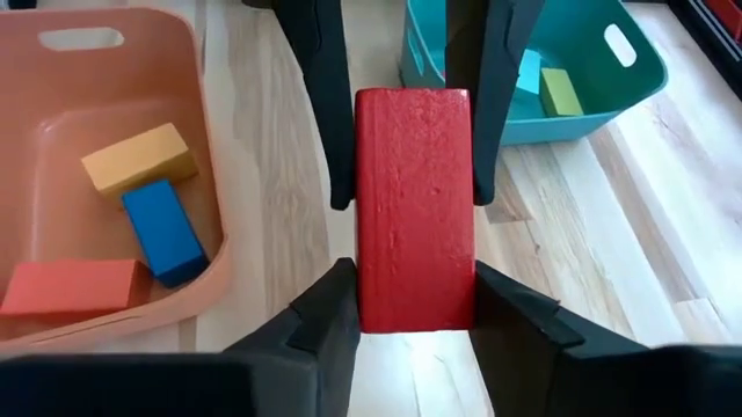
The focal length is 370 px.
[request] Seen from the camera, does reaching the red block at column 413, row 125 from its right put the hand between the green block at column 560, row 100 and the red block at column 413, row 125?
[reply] Yes.
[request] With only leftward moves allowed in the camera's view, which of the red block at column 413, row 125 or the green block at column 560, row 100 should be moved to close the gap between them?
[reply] The green block.
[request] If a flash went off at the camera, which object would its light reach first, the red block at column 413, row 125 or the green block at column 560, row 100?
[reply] The red block.
